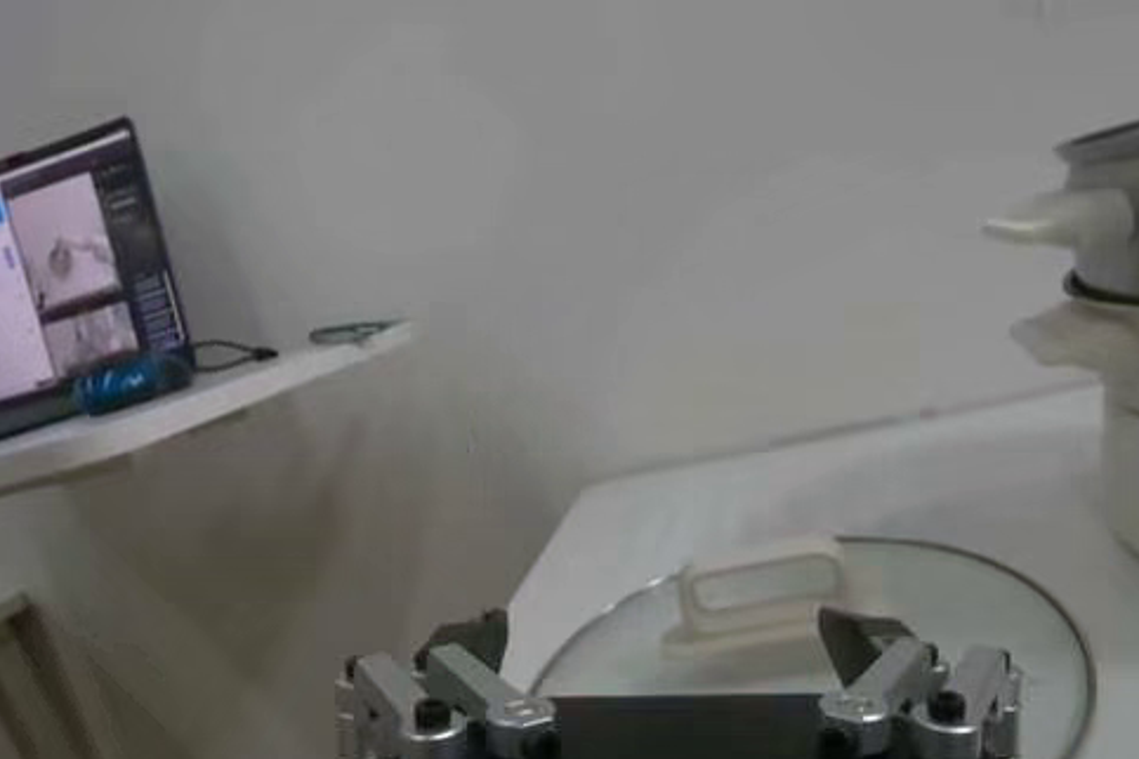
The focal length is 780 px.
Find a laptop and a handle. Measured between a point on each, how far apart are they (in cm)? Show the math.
Laptop: pixel (17, 251), depth ~ 79.0 cm
Handle: pixel (1071, 218), depth ~ 34.3 cm
Gap across the image ~ 83.1 cm
Depth gap = 79.0 - 34.3 = 44.7 cm
Distance = sqrt(gap across the image**2 + depth gap**2) = sqrt(83.1**2 + 44.7**2) = 94.4 cm
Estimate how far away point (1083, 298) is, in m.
0.374
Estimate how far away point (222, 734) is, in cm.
105.0
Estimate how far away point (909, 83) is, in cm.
65.3
